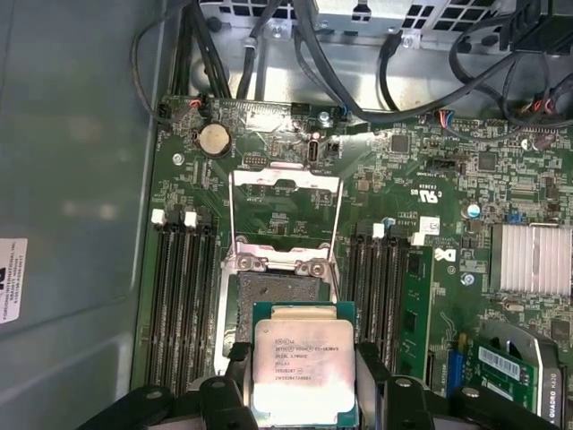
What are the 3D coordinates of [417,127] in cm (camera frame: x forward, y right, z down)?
(23.6, 8.9, -6.1)

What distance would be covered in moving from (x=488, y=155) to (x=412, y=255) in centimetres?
8.8

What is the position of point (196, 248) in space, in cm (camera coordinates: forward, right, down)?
(22.9, -5.6, 1.9)

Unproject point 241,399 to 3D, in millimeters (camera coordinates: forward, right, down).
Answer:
(101, -12, 52)

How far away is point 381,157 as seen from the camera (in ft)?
0.770

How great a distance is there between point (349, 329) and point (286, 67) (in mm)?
188

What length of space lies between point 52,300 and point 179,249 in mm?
87

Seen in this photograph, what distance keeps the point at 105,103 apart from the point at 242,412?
0.519 ft

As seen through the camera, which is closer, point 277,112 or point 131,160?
point 131,160

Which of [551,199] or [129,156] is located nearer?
[129,156]

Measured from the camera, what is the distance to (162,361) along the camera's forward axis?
0.226m

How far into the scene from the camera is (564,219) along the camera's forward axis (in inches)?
9.05

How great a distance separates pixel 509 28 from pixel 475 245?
0.125 meters

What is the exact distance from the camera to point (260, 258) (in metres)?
0.223

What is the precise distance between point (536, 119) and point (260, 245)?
19.8cm

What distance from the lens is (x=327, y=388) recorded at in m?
0.149

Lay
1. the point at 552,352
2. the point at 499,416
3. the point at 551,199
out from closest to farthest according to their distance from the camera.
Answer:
the point at 499,416, the point at 552,352, the point at 551,199

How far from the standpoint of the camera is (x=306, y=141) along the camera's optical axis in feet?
0.776

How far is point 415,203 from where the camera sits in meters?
0.232

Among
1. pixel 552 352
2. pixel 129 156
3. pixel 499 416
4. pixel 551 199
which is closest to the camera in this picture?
pixel 499 416

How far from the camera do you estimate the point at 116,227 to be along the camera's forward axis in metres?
0.200

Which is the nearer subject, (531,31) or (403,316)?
(531,31)

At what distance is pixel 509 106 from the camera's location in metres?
0.248
